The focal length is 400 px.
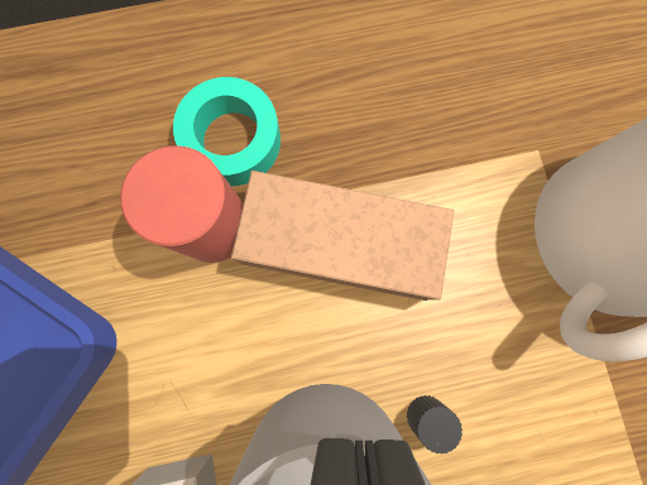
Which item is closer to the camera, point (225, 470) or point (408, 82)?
point (225, 470)

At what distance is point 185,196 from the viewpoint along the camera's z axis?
0.15m

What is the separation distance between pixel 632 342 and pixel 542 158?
0.12 m

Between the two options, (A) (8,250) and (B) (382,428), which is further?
(A) (8,250)

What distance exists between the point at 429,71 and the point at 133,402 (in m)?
0.24

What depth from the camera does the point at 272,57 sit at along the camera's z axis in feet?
0.75

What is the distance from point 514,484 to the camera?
0.20 meters

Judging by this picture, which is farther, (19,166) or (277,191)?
(19,166)

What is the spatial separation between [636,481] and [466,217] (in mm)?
152

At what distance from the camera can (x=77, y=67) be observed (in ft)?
0.74

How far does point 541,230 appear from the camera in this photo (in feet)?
0.68

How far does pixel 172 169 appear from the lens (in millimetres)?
152

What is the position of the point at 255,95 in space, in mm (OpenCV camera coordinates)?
(-34, -75, 204)

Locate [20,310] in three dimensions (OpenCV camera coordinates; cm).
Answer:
(-15.2, 3.4, 20.1)

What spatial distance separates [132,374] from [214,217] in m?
0.11

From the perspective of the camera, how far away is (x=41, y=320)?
0.20 metres

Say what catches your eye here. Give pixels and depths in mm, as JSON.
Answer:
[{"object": "cap", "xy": [434, 425], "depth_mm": 177}, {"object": "box", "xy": [344, 236], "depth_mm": 180}, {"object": "cylinder", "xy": [182, 203], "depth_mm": 150}]

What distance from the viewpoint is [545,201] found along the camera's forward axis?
8.22 inches
